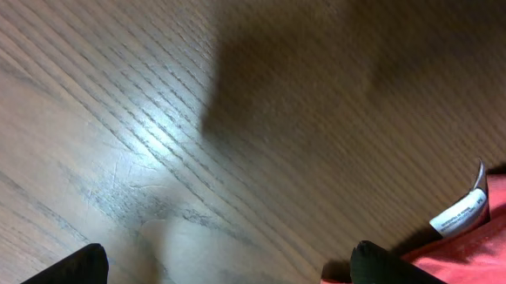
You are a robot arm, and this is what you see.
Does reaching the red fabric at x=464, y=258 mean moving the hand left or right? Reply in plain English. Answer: The red fabric? right.
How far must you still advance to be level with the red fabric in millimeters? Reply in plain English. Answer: 40 mm more.
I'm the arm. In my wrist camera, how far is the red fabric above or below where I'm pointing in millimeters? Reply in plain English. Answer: A correction of 42 mm down.
